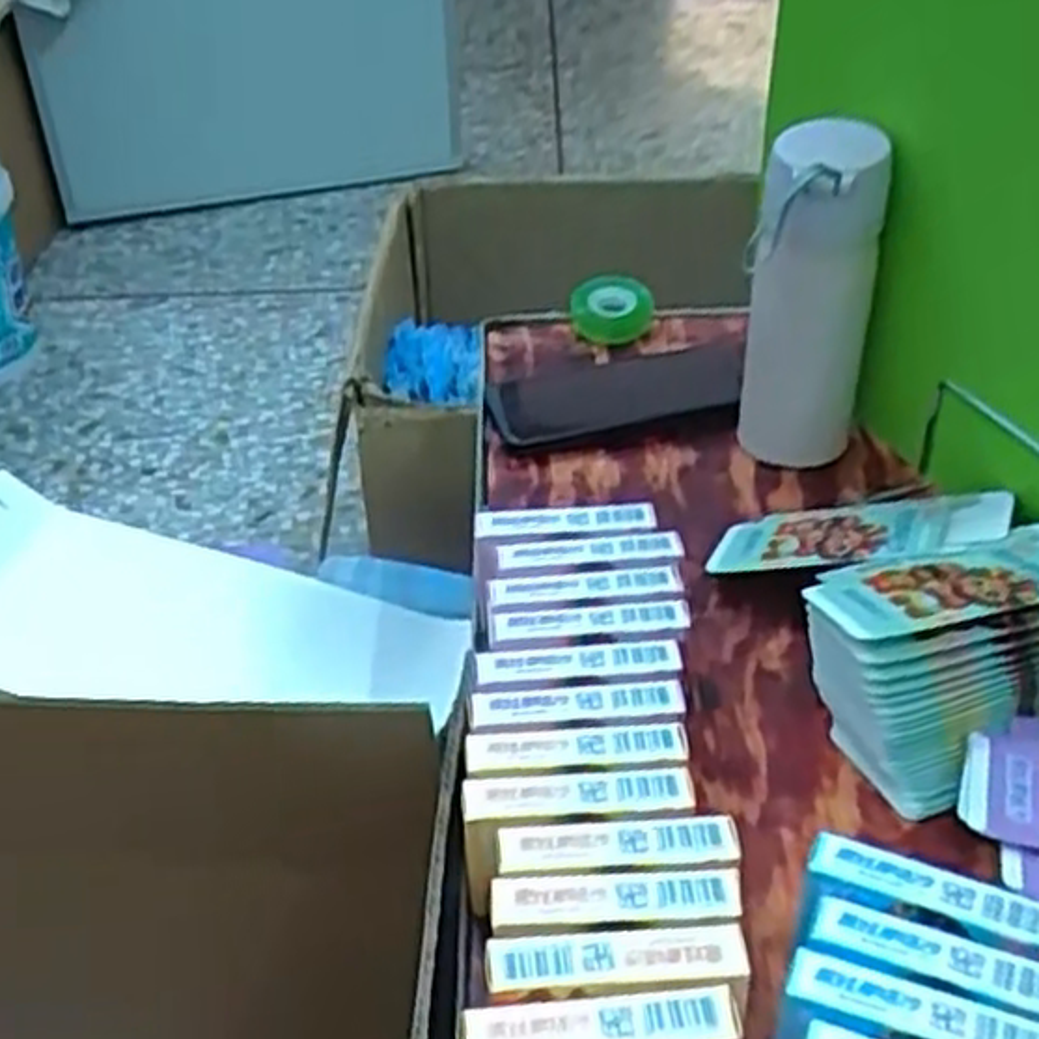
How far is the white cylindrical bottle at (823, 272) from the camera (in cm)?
71.3
